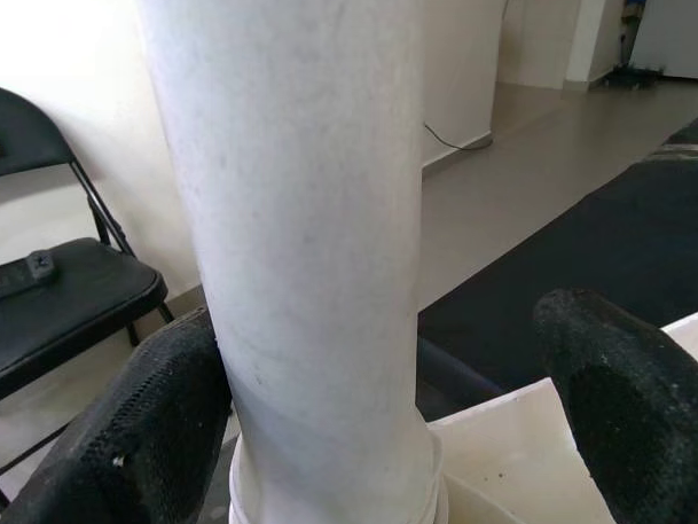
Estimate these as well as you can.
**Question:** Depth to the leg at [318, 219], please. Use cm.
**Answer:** 5.8 cm.

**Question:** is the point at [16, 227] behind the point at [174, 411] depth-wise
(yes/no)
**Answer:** Yes.

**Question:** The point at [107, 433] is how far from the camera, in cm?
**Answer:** 6.1 cm.

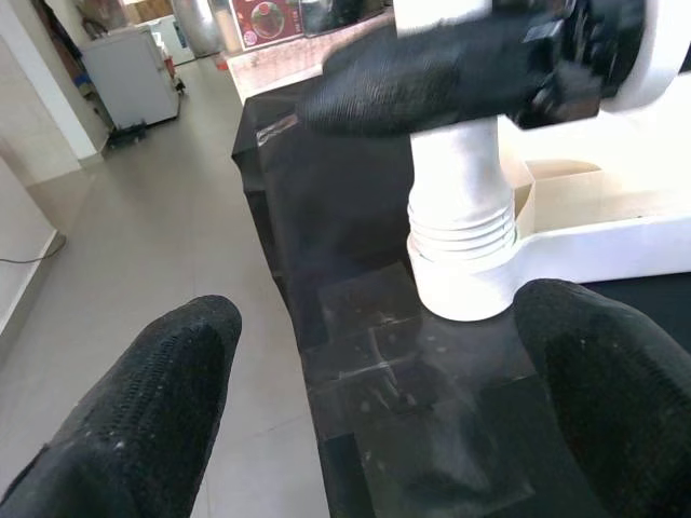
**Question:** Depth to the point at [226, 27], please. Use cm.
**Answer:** 111.1 cm.

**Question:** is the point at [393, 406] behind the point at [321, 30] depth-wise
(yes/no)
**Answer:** No.

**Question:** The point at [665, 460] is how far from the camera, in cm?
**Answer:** 6.0 cm.

